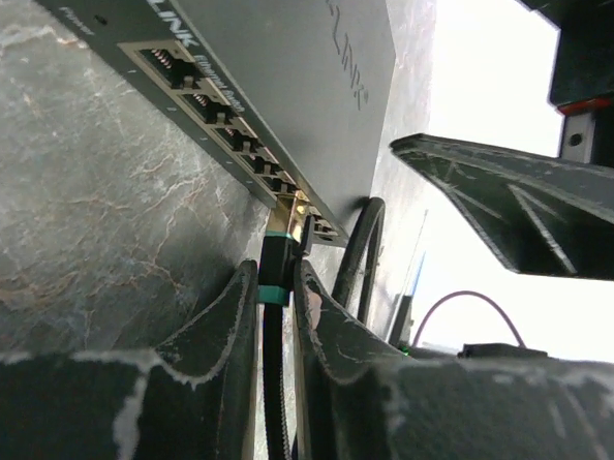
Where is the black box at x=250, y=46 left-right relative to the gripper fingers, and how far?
It's 0.4 centimetres to the left.

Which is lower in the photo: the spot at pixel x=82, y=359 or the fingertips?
The spot at pixel x=82, y=359 is lower in the photo.

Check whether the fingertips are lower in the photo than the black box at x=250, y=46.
Yes.

